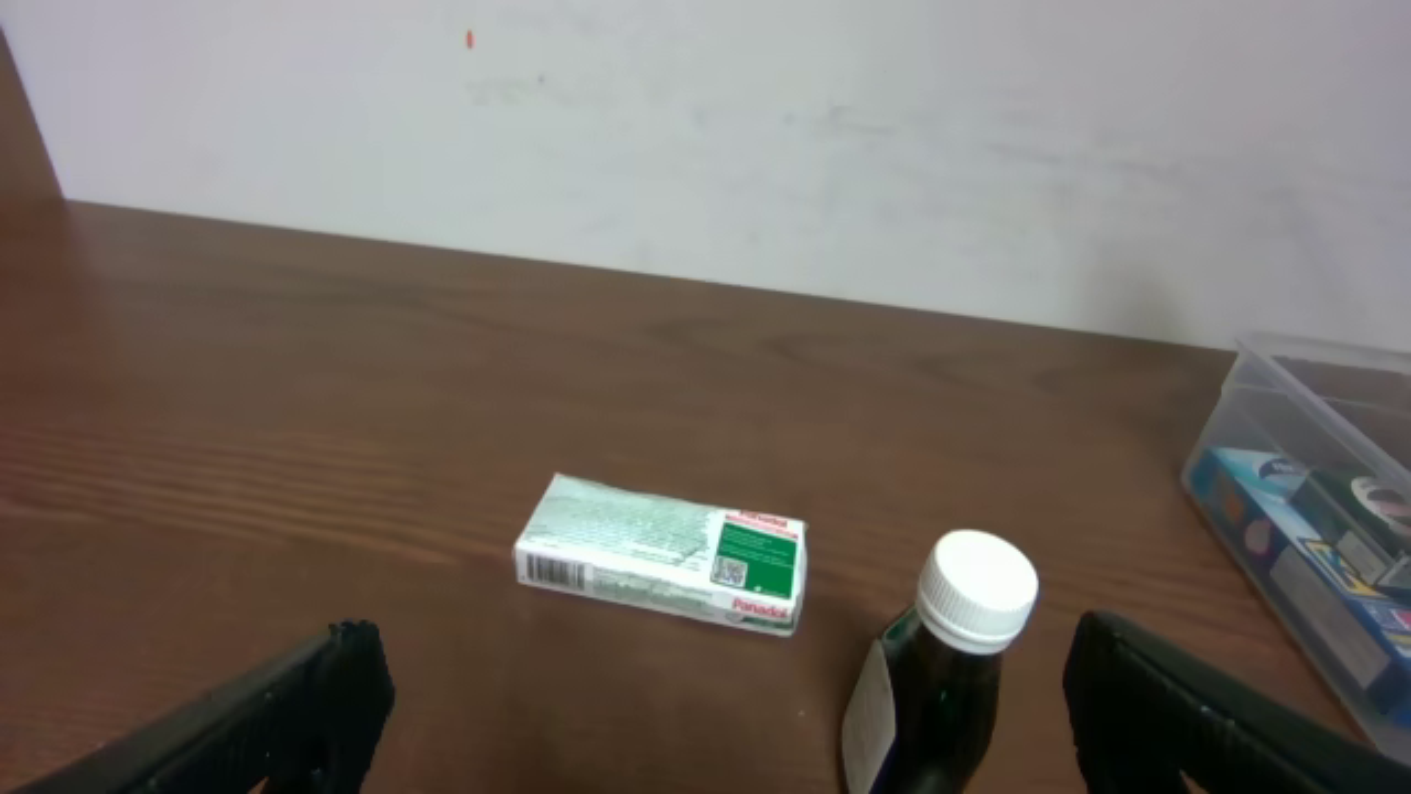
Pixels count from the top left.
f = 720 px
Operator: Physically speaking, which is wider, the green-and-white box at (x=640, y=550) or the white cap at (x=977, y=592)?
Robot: green-and-white box
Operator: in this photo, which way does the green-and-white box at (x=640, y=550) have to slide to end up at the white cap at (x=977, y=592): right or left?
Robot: right
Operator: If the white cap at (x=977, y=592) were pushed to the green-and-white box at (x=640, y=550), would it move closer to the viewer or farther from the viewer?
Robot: farther
